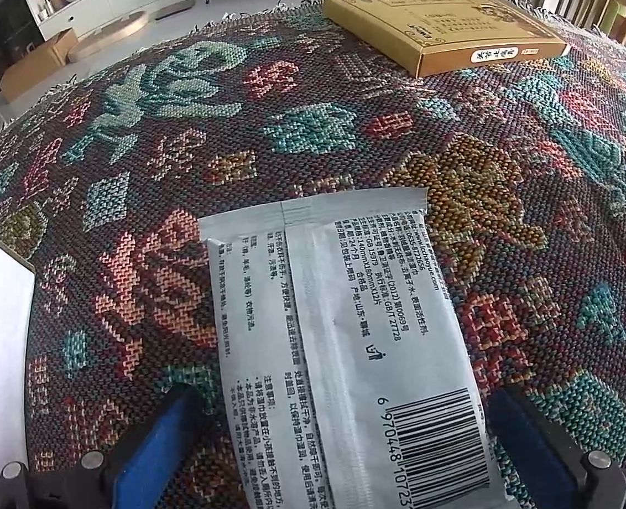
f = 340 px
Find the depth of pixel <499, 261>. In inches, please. 4.7 in
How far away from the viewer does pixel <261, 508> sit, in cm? 6.7 cm
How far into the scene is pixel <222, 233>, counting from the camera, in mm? 112 mm
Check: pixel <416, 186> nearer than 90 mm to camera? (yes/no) No
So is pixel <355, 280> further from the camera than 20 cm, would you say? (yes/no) No
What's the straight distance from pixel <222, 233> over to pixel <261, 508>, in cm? 8.5 cm
